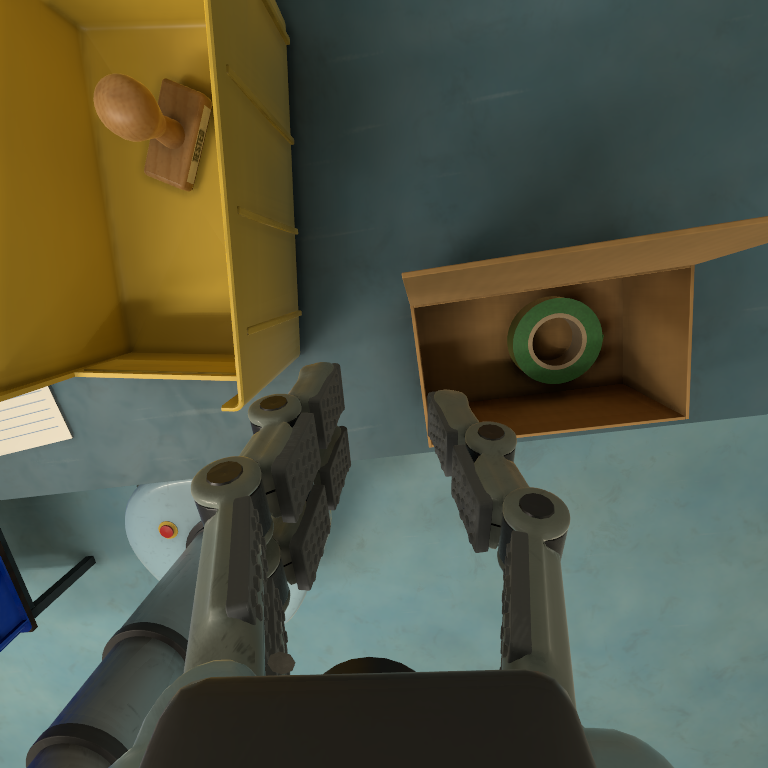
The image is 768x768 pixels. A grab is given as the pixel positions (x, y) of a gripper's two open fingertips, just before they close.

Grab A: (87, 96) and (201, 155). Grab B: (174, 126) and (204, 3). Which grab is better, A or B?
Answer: A

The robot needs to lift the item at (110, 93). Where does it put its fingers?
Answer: [[88, 96], [205, 141]]

